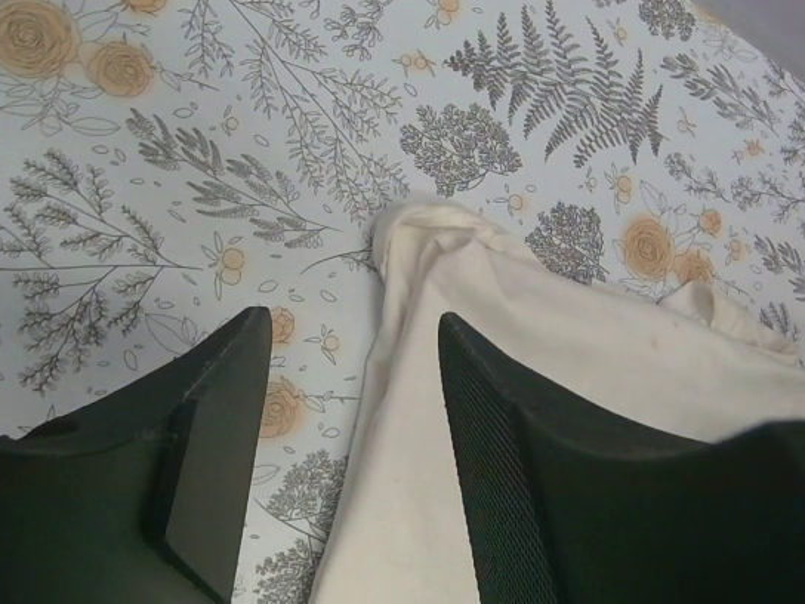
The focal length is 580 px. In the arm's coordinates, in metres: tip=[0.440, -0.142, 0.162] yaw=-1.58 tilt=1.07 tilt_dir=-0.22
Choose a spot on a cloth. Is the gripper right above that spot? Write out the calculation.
Cloth: at (684, 366)
Going straight down, the gripper lands at: (251, 334)
Error right in the picture ≈ 0.273 m
Error up in the picture ≈ -0.018 m
Picture right, in the arm's axes = (cos(yaw), sin(yaw)) = (cos(-1.58), sin(-1.58)) = (-0.009, -1.000)
Picture up, in the arm's axes = (-sin(yaw), cos(yaw)) = (1.000, -0.009)
Move = error right · picture right + error up · picture up = 0.273 · (-0.009, -1.000) + (-0.018) · (1.000, -0.009) = (-0.020, -0.273) m
New position = tip + move = (0.440, -0.142) + (-0.020, -0.273) = (0.420, -0.415) m
Length of the move = √((-0.020)² + (-0.273)²) = 0.274 m
Lined up (within 0.02 m)? 0.274 ≥ 0.02, so no
